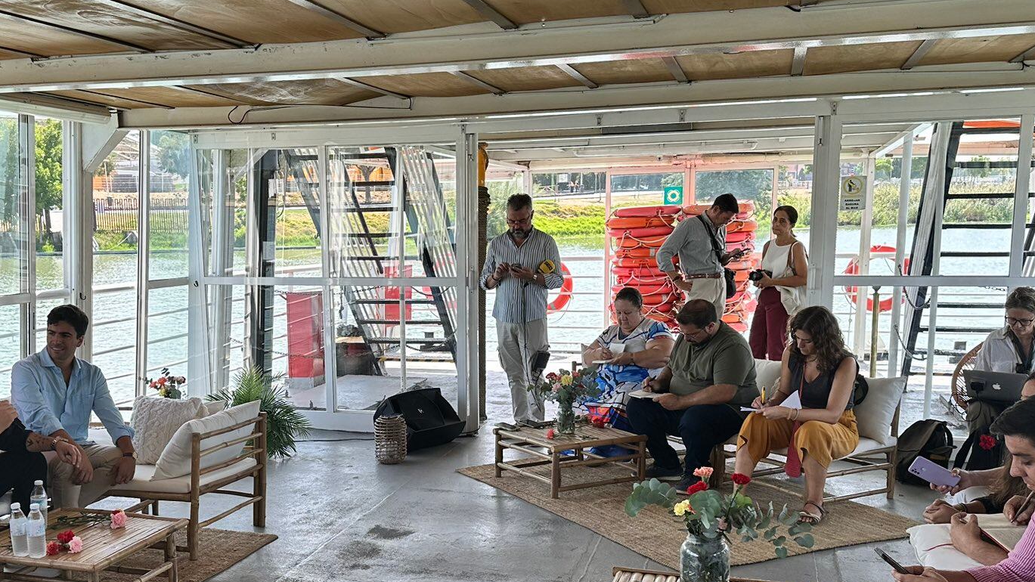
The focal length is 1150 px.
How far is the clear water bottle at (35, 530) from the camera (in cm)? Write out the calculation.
Edge pixels: (34, 504), (36, 557)
True size ~ 23.0 cm
Size in the image = sqrt((36 - 34)**2 + (557 - 504)**2) = 53 px
Depth = focal length * true size / size in the image = 1150 * 23.0 / 53 = 499.1 cm
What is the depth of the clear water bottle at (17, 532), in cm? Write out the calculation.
Edge pixels: (16, 503), (18, 556)
True size ~ 23.1 cm
Size in the image = sqrt((18 - 16)**2 + (556 - 503)**2) = 53 px
Depth = focal length * true size / size in the image = 1150 * 23.1 / 53 = 501.2 cm
